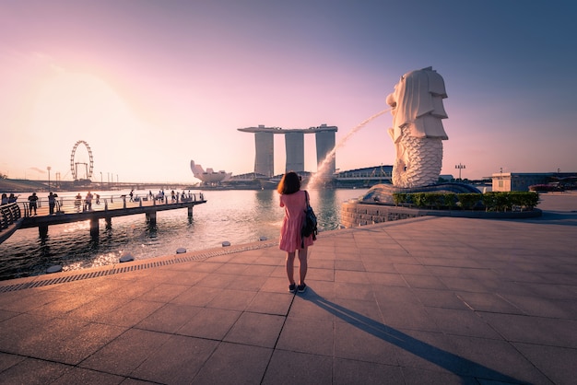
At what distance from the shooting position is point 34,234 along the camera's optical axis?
837 inches

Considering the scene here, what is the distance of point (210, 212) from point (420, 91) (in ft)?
107

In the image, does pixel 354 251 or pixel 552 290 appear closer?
pixel 552 290

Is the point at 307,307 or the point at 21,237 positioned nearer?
the point at 307,307

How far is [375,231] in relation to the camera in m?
9.77

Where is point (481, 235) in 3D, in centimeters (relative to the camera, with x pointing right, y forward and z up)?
(732, 891, -162)

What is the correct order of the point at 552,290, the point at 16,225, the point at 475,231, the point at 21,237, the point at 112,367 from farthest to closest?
the point at 21,237, the point at 16,225, the point at 475,231, the point at 552,290, the point at 112,367

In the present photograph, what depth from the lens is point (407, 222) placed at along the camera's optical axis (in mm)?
12156

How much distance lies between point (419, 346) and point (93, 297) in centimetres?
497

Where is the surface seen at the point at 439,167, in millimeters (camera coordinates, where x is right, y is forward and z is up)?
(15723, 24516, 2644)

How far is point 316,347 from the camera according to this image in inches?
106

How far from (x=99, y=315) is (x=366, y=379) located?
146 inches

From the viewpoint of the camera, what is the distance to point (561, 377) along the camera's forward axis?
7.27 ft

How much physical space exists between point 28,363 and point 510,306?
6.24 meters

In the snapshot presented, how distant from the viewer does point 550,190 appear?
3709 centimetres

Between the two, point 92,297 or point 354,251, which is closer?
point 92,297

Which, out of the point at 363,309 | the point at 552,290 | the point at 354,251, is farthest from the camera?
the point at 354,251

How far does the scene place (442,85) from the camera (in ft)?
80.2

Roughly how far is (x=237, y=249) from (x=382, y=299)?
13.9ft

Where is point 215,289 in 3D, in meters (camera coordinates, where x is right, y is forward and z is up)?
(-1.33, 4.27, -1.77)

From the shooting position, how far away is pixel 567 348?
2.64 meters

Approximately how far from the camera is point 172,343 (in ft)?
9.18

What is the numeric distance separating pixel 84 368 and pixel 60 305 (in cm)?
205
